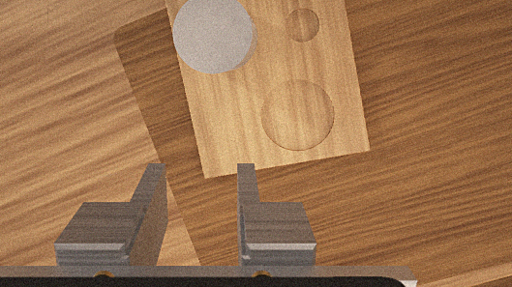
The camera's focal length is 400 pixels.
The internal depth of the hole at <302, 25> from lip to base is 0.4 centimeters.
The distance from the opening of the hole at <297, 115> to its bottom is 0.3 centimeters.
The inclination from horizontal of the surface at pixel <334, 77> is 0°.
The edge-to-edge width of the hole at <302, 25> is 2.1 centimeters.
